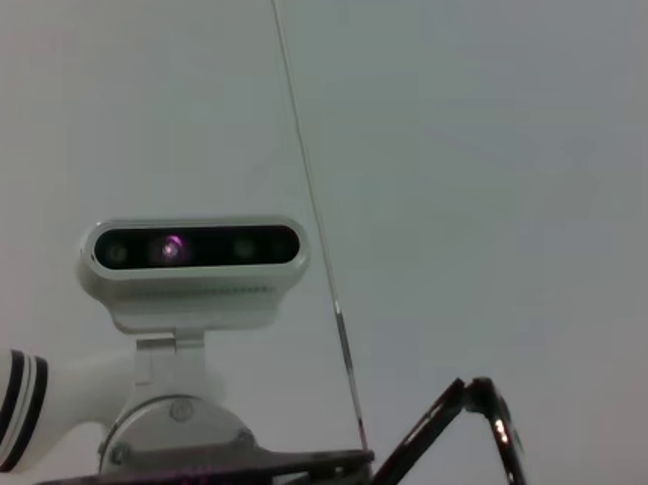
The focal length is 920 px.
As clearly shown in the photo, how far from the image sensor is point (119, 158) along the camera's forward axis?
2.507 feet

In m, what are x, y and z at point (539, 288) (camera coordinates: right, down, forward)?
(0.185, 0.040, 0.791)

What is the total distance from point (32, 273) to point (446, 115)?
371mm

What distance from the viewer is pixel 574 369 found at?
0.798 metres

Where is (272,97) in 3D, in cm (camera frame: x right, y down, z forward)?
(-4.3, -12.2, 76.5)

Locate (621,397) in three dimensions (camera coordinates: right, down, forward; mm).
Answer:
(256, 134, 802)

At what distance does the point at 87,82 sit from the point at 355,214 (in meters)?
0.248

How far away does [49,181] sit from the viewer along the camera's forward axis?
76.4 cm

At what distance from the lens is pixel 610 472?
31.78 inches

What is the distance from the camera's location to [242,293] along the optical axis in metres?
0.302

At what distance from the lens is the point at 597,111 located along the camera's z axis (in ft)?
2.556

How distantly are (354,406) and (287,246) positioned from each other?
509 mm

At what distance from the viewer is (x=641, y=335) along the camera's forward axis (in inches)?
31.42

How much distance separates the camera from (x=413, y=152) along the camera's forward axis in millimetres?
775

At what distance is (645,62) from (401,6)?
21.4cm

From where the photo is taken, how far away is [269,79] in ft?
2.507

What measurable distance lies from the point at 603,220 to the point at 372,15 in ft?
0.864

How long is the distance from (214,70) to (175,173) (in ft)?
0.303
